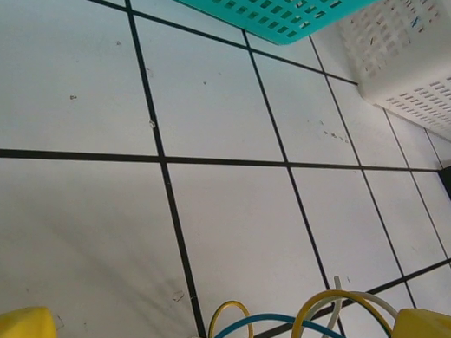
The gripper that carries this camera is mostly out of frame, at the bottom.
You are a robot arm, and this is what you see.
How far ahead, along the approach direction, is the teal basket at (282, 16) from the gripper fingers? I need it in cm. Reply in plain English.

The gripper's remaining advance to be level with the teal basket at (282, 16) is 22.1 centimetres.

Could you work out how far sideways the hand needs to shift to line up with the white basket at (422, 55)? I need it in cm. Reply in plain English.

To line the gripper up with the white basket at (422, 55), it needs to move 17.4 centimetres to the right.

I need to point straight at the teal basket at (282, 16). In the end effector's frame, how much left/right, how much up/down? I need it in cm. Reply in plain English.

To line the gripper up with the teal basket at (282, 16) in its own frame, it should move 4.6 centimetres to the right and 8.2 centimetres up.

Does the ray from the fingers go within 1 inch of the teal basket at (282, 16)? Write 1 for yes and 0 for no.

0

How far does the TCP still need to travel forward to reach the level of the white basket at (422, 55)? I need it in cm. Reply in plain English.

The approach depth from the fingertips to the white basket at (422, 55) is about 25.0 centimetres.

